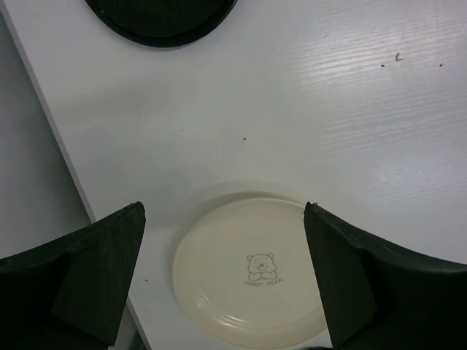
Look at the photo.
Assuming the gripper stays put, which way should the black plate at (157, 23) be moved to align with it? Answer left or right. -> right
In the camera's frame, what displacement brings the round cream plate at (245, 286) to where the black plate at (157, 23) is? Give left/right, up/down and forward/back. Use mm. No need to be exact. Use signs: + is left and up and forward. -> 79, 264, -95
